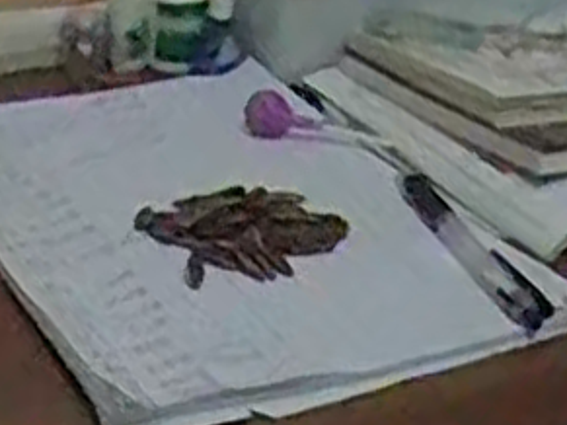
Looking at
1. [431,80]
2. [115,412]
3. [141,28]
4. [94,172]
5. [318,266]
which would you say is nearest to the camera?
[115,412]

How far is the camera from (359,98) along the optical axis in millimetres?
690

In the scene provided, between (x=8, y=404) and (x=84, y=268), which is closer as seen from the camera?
(x=8, y=404)

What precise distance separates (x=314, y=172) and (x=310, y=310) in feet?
0.39

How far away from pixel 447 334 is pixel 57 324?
0.494 feet

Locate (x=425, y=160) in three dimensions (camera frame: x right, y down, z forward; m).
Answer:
(0.069, -0.025, 0.622)

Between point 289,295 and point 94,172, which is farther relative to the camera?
point 94,172

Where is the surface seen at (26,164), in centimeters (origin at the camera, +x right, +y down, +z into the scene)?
(-12.4, -2.3, 60.8)

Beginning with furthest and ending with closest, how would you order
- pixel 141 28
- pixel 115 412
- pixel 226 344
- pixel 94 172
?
pixel 141 28, pixel 94 172, pixel 226 344, pixel 115 412

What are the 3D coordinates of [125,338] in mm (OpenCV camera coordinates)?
(-59, 47, 475)

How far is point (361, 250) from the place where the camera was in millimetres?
559

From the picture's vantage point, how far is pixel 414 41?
0.70 metres

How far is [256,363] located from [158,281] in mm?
67

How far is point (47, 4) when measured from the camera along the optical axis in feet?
2.38

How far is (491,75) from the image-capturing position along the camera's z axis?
65.6cm

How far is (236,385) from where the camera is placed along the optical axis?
1.496ft

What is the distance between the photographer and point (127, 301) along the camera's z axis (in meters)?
0.50

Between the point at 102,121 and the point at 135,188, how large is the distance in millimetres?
93

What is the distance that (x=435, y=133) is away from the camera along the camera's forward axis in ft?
2.09

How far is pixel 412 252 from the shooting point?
1.839ft

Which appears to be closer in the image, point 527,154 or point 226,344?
point 226,344

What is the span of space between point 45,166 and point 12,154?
22 millimetres

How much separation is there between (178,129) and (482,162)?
0.503 feet
